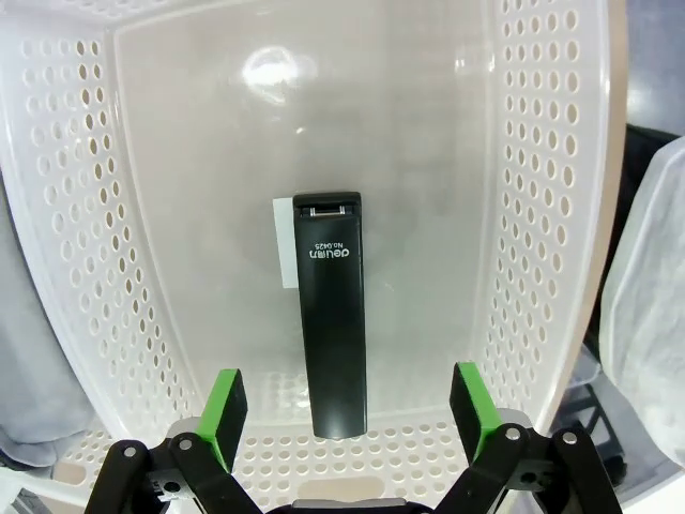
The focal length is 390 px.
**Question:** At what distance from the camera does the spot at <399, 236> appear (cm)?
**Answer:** 19.7 cm

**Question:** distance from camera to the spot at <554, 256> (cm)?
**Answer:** 14.6 cm

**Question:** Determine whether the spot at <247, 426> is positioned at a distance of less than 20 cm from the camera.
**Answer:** no

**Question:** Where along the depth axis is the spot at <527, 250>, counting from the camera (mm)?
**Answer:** 166 mm

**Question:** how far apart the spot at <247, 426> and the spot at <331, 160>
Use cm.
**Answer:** 18.8 cm

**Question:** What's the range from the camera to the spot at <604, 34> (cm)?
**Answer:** 9.2 cm

